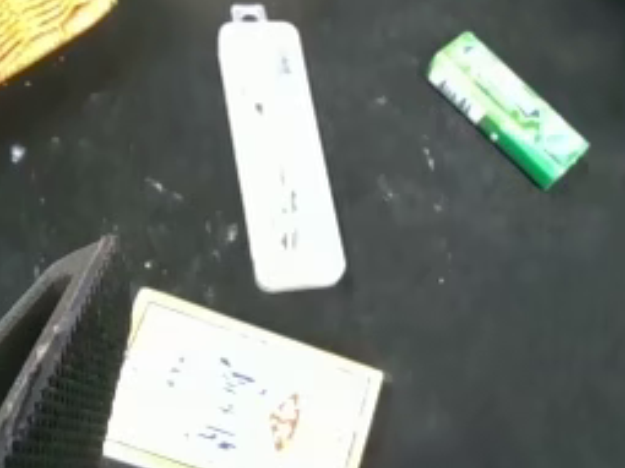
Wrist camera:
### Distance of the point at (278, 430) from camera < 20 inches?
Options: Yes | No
Yes

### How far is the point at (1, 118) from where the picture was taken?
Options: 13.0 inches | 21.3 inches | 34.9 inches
13.0 inches

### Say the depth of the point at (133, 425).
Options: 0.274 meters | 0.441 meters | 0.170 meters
0.274 meters

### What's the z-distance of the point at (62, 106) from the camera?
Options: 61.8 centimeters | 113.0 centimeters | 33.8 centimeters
33.8 centimeters

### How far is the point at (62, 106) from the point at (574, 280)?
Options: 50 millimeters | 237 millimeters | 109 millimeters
237 millimeters

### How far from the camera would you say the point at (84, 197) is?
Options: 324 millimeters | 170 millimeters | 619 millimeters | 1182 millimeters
324 millimeters

